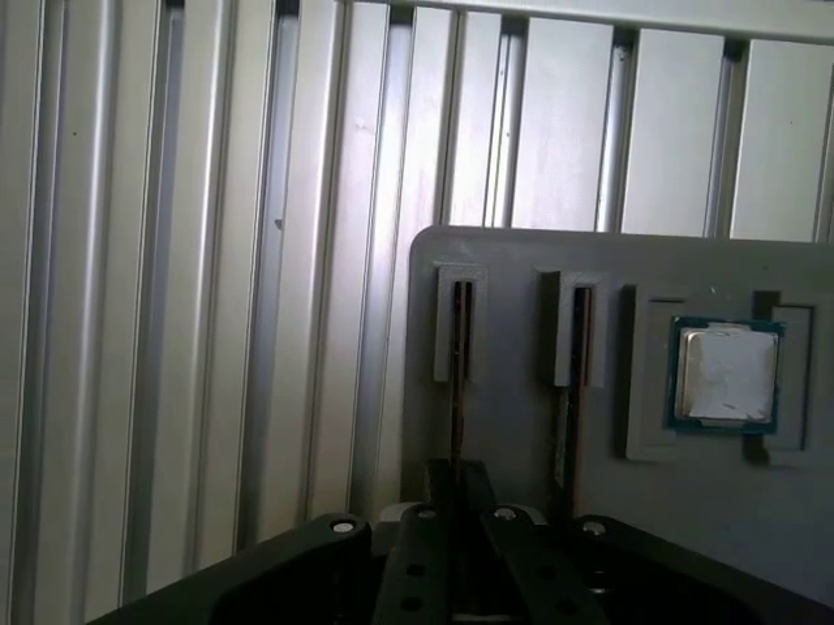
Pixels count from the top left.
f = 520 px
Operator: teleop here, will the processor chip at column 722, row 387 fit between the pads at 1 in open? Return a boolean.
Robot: False
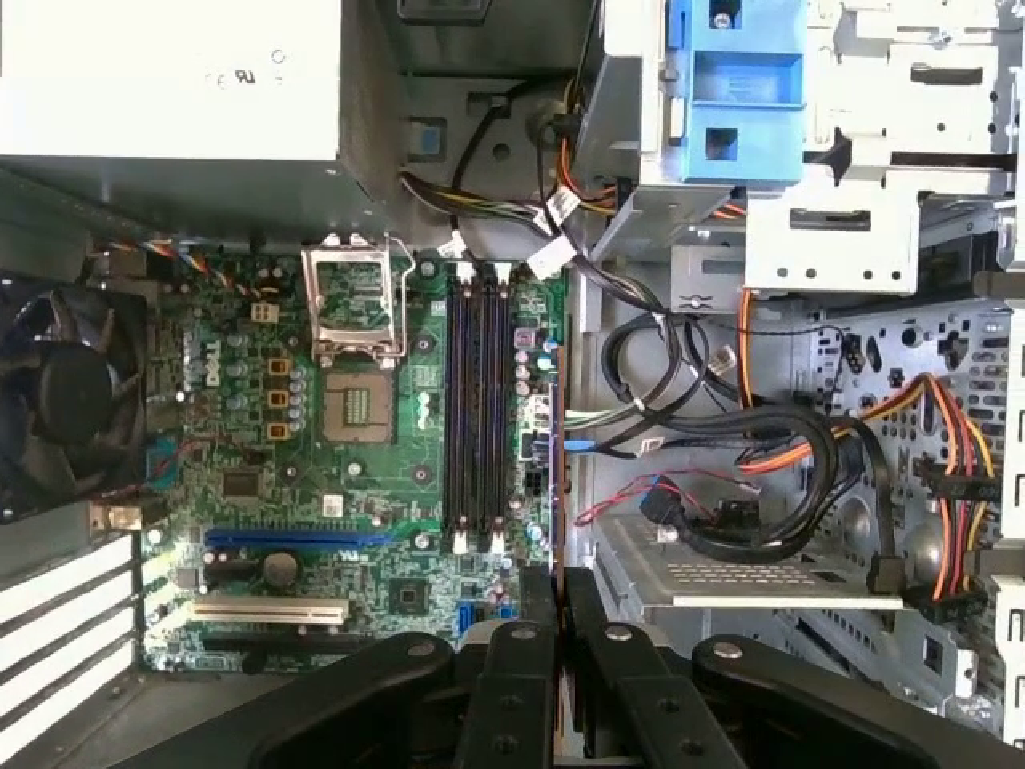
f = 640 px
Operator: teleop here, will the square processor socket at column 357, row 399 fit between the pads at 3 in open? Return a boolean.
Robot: True
